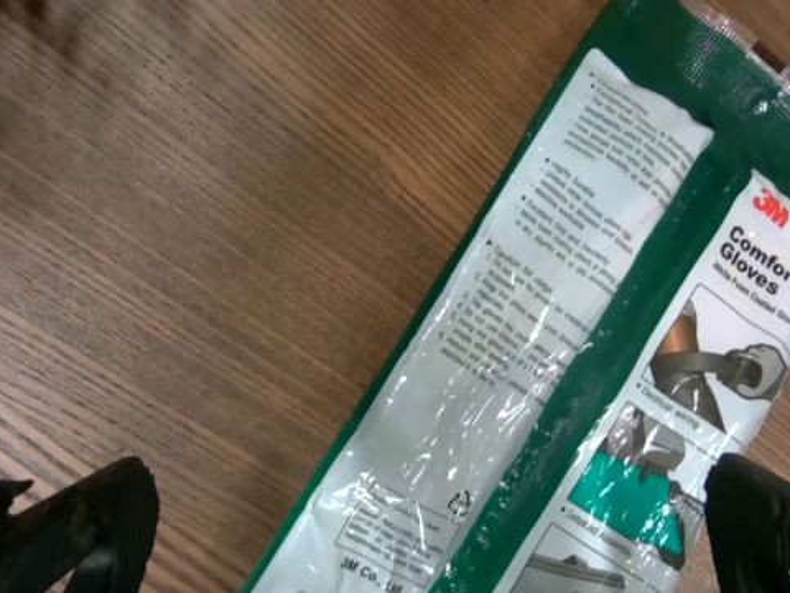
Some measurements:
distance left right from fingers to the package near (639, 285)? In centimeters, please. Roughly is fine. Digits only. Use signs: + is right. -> +7
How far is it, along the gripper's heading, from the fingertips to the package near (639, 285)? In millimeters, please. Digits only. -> 92
